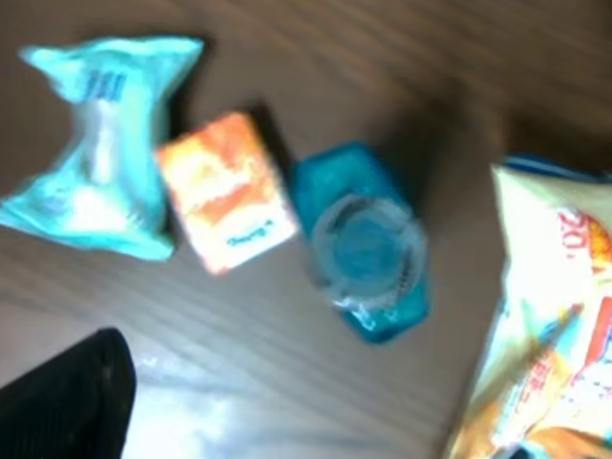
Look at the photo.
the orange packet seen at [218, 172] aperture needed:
0.056 m
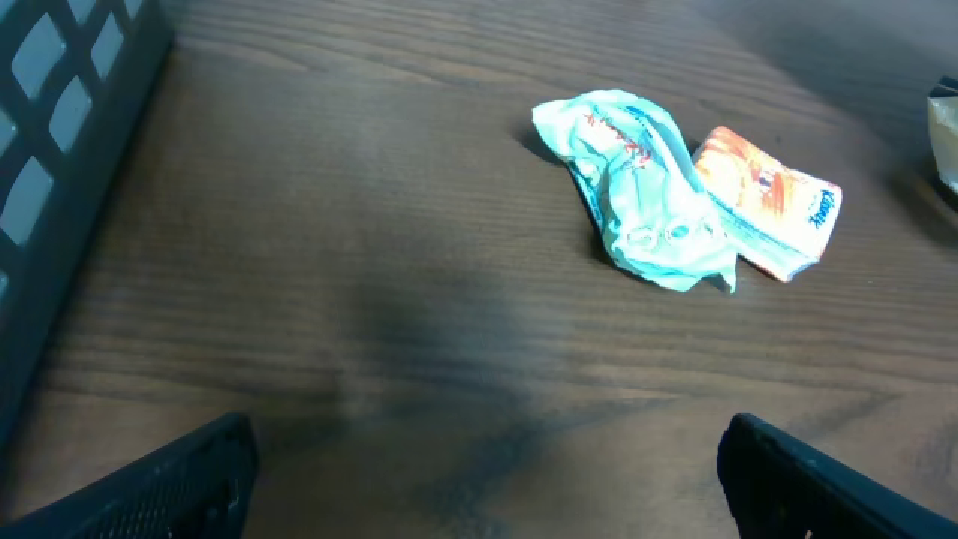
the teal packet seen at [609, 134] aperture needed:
0.049 m
